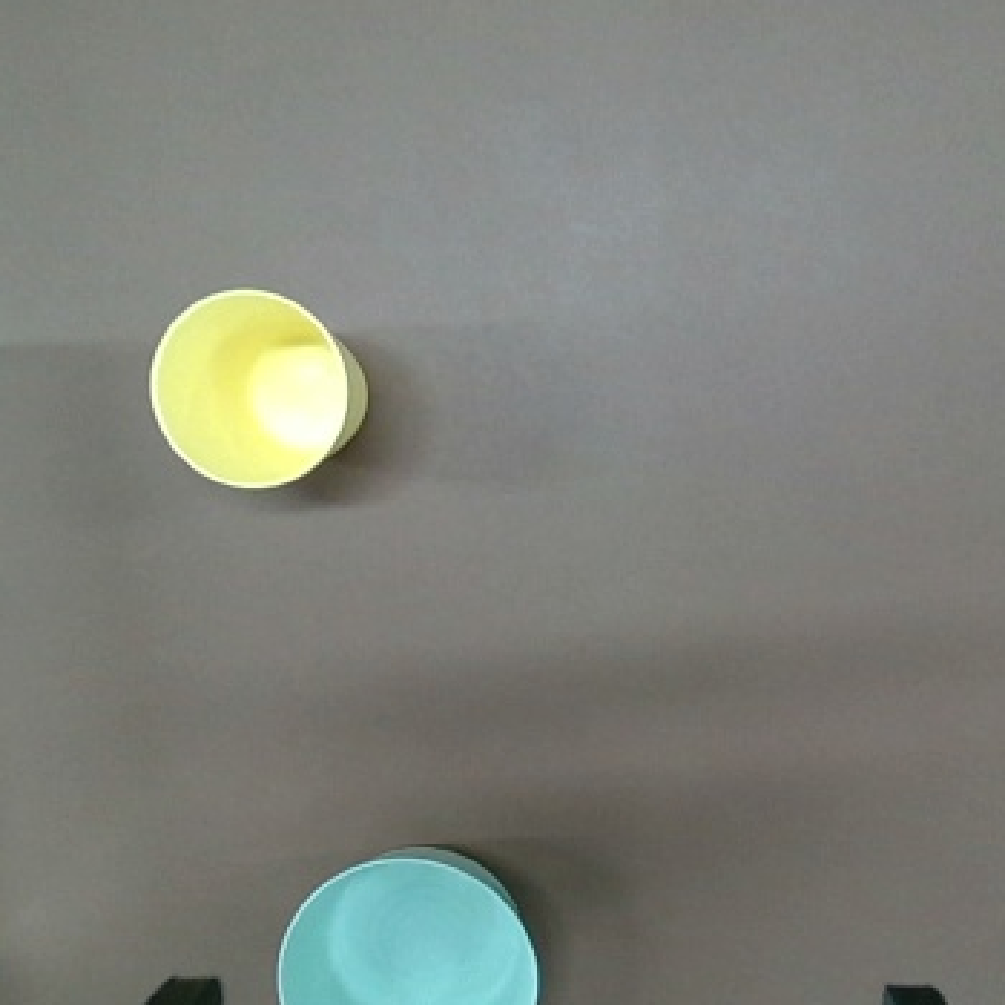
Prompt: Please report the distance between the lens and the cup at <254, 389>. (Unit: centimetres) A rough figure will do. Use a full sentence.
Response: The camera is separated from the cup at <254, 389> by 51 cm.

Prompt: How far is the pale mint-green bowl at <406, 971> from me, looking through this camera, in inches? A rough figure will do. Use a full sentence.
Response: In this image, the depth of the pale mint-green bowl at <406, 971> is roughly 22 in.

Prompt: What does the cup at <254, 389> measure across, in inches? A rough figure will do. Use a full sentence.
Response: A grasp on the cup at <254, 389> requires a jaw opening of about 4 in.

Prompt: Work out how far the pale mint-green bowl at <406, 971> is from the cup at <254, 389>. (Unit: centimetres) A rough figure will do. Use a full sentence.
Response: The direct distance between the pale mint-green bowl at <406, 971> and the cup at <254, 389> works out to 30 cm.

